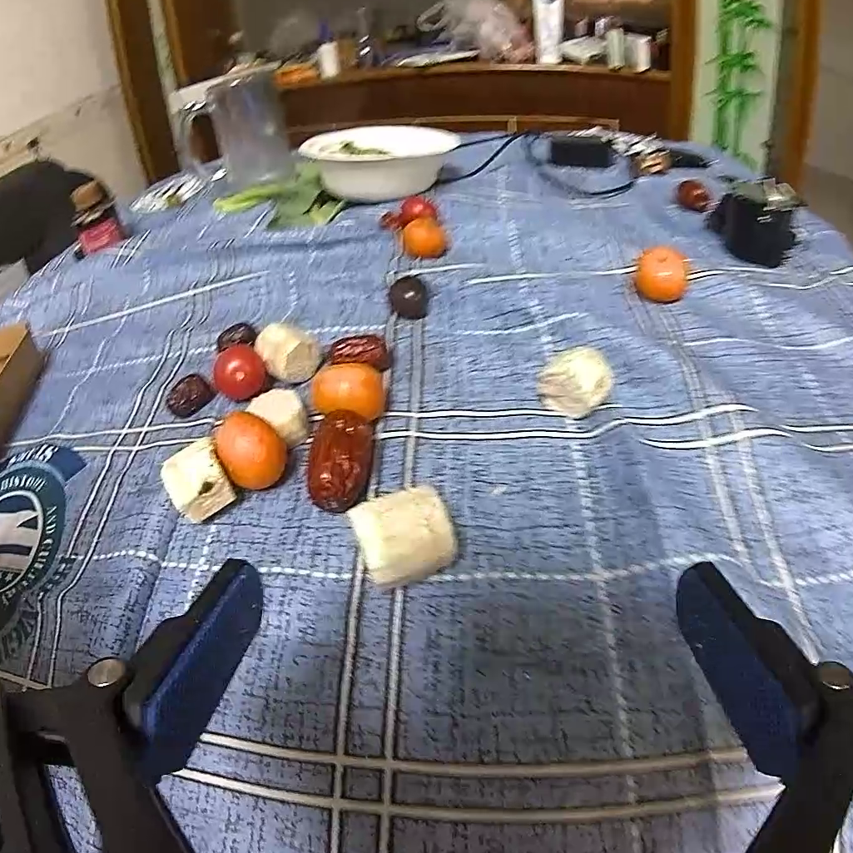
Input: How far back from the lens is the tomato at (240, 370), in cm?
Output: 24.3 centimeters.
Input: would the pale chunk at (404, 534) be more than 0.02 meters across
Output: Yes.
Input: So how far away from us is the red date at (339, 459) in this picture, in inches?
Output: 7.7 inches.
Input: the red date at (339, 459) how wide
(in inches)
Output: 1.0 inches.
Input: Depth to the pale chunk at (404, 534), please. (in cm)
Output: 15.9 centimeters.
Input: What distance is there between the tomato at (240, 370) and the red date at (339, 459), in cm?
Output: 9.1 centimeters.
